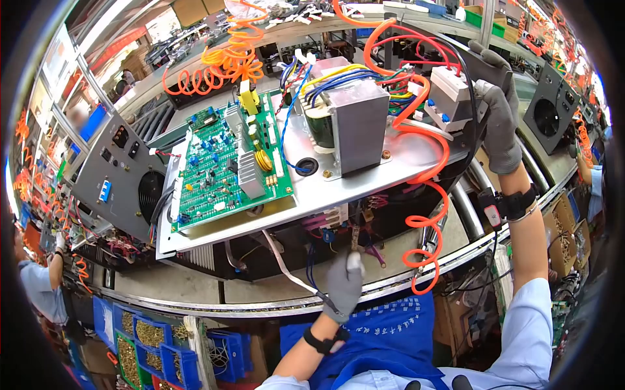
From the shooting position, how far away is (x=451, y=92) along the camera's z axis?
0.175m

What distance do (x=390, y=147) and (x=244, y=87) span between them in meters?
0.239

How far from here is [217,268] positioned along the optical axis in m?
0.395

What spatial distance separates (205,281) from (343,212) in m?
0.462

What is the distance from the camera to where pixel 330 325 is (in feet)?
0.954

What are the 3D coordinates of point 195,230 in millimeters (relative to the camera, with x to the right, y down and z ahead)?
(-161, 59, 237)

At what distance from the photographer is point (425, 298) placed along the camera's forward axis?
45.4 centimetres

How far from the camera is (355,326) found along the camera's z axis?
1.470 feet

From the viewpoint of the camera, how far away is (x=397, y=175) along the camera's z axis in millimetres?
235

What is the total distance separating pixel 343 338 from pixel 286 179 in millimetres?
349

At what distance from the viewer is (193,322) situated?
0.389 metres

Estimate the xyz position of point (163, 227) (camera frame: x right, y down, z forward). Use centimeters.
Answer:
(-23.6, 6.3, 24.9)

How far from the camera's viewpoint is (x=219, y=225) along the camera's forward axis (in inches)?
9.35

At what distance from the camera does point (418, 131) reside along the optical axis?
24.3 cm

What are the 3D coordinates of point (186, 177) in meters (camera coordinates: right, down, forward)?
(-0.193, -0.015, 0.263)
